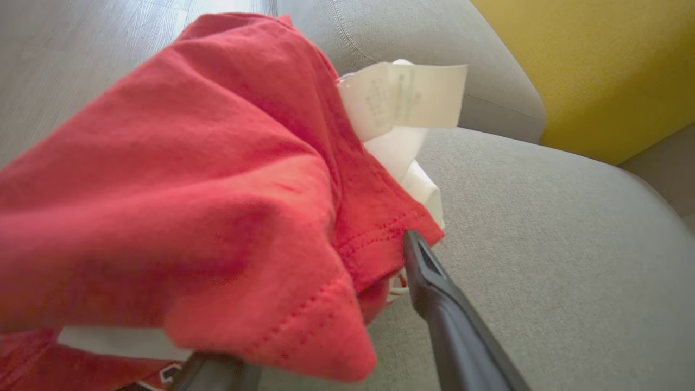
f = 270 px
Q: depth of the point at (598, 89) relative to the point at (566, 303), how much more
Answer in centimetres. Digits only.
A: 33.1
Q: i need the depth for the point at (627, 20)
Answer in centimetres. Digits only.
A: 56.1
Q: Depth to the point at (635, 375), please. Answer in centimetres. Digits only.
A: 25.0
Q: How far is it from the point at (635, 375) over to the point at (598, 89)? Answer in centimetres. Digits only.
A: 60.8
Q: Depth estimate for the point at (355, 62), please. Answer in centimetres. Digits only.
A: 45.1
Q: Distance of the point at (607, 296) from the lens? Answer in centimetres. Digits only.
A: 29.9
Q: For this image, determine the depth of the point at (493, 169). Answer in centimetres. Digits only.
A: 34.8
